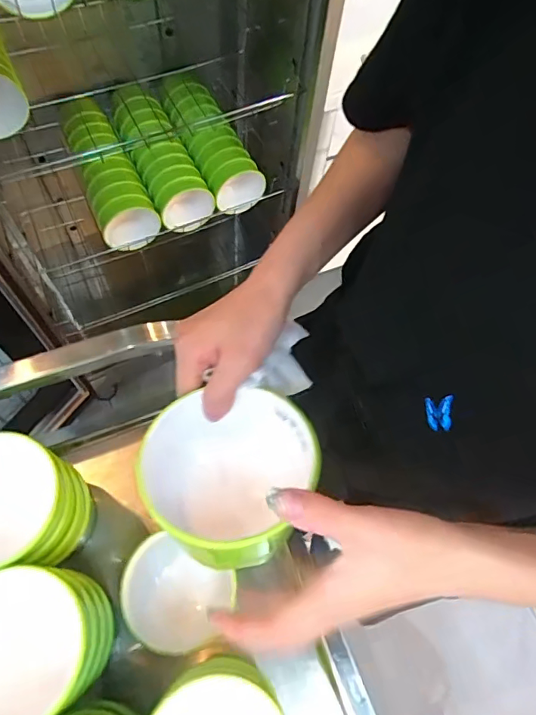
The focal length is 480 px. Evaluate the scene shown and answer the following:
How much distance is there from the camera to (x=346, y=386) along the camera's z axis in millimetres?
447

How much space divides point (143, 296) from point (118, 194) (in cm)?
76.0

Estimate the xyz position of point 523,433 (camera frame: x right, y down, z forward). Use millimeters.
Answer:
(216, 63, 418)

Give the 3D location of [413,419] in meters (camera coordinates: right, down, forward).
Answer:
(0.131, 0.054, 0.443)

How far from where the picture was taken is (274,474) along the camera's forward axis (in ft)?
1.17

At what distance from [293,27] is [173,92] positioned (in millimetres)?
288

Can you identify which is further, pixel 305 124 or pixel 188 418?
pixel 305 124

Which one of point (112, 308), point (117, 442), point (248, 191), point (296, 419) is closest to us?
point (296, 419)

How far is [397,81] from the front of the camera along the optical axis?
32.7 cm

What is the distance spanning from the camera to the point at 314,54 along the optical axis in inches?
29.13

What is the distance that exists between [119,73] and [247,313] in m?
0.96

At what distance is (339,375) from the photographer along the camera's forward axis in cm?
44.6

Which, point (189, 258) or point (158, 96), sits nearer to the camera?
point (158, 96)

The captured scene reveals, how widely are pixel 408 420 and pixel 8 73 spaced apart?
29.89 inches

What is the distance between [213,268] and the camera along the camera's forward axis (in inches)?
65.10

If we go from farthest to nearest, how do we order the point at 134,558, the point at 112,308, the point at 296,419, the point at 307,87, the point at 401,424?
1. the point at 112,308
2. the point at 307,87
3. the point at 134,558
4. the point at 401,424
5. the point at 296,419

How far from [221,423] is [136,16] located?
2.925 ft

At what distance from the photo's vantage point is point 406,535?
261mm

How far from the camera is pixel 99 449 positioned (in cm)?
59.5

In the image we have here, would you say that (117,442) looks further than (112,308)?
No

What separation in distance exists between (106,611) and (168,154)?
0.78m

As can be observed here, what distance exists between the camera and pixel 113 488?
585 millimetres

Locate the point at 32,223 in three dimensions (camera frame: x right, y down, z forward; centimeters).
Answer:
(-59.5, -34.1, 119.5)
